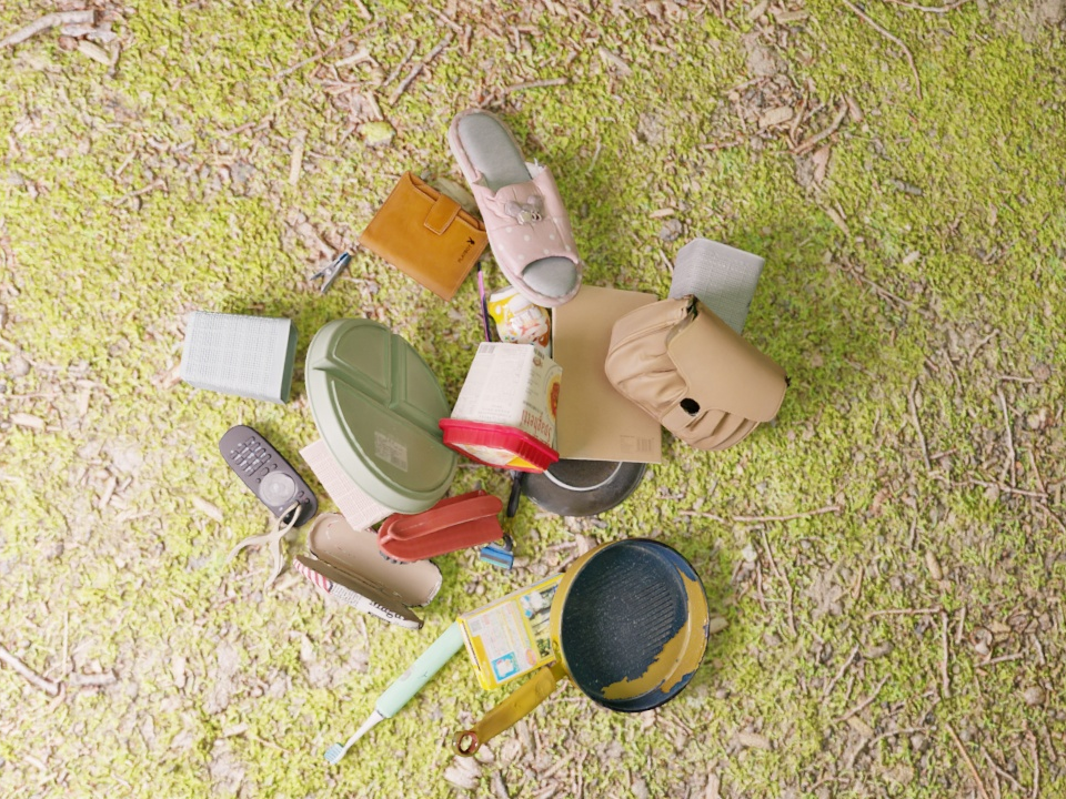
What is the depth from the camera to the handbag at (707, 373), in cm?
116.8
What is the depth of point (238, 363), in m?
1.088
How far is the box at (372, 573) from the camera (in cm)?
113.2
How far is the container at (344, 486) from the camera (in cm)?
113.4
